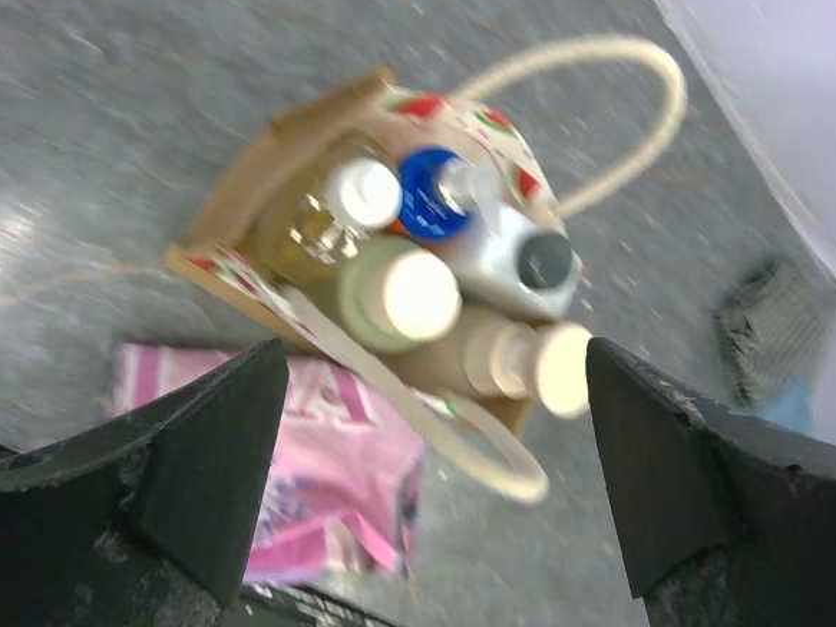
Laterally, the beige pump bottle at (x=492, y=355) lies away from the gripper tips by 1.3 inches right.
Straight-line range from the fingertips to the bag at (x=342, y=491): 10.7 inches.
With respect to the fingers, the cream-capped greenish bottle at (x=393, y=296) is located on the left.
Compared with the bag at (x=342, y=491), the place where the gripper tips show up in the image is higher.
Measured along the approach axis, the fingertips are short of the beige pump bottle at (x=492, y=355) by 3.6 inches.
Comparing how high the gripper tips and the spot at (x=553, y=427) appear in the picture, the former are higher.
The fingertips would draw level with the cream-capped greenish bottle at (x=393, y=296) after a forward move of 3.8 inches.
